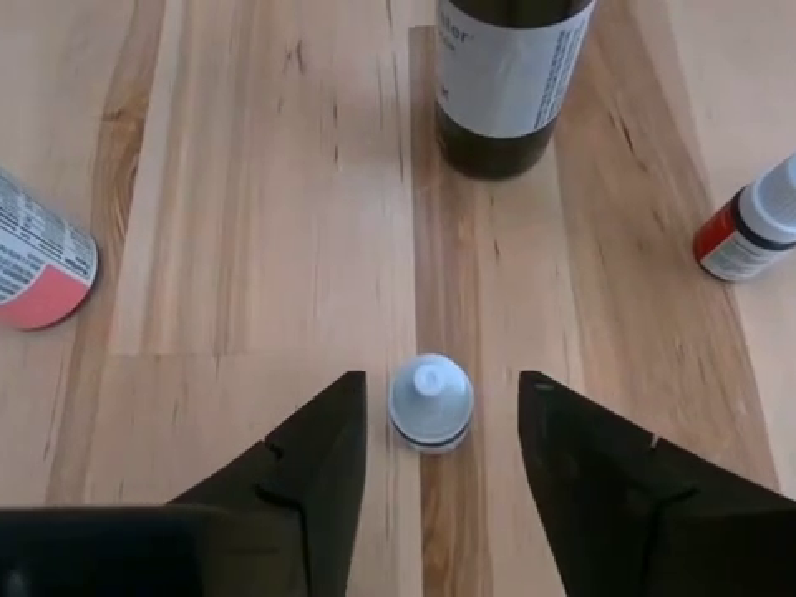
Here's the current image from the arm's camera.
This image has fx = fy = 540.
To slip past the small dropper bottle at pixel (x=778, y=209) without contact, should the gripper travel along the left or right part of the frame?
left

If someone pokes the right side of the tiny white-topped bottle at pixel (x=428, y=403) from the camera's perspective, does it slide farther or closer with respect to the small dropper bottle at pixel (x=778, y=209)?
farther

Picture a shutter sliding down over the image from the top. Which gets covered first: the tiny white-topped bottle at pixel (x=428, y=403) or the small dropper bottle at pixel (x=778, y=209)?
the small dropper bottle

